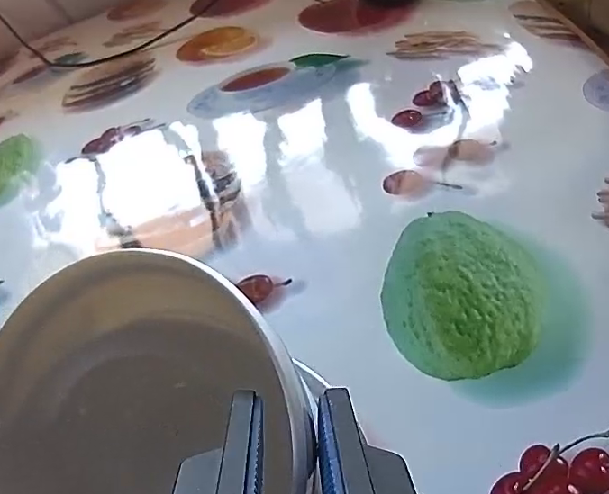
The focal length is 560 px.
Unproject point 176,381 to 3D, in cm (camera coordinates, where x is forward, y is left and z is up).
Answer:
(14.8, 3.6, -3.8)

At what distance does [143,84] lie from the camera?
44.3cm

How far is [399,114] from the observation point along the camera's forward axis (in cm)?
33.2

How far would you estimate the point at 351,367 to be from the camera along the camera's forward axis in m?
0.225

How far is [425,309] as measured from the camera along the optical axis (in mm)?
236

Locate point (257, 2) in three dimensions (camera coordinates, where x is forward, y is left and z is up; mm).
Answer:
(514, 45, 245)

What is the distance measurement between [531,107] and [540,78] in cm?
3.5

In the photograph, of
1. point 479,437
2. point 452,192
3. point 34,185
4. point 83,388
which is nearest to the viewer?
point 83,388

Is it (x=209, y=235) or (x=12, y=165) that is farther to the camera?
(x=12, y=165)

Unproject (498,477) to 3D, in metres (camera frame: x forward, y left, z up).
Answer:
(0.180, -0.071, -0.083)

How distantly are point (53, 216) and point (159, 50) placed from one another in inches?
8.58

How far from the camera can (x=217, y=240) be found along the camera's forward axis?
29.4 centimetres

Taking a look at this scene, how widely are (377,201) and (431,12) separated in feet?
0.742

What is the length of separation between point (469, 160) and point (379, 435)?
160 mm

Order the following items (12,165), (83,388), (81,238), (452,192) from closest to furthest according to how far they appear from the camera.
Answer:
(83,388), (452,192), (81,238), (12,165)

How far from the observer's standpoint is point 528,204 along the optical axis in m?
0.261

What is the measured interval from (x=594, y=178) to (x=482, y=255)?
0.266 feet

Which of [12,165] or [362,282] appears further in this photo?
[12,165]

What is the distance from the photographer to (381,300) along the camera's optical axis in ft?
0.801

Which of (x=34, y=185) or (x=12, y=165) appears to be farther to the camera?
(x=12, y=165)

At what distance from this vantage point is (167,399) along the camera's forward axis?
148 mm

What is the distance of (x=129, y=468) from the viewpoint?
0.485ft

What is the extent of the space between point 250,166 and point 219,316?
198 millimetres
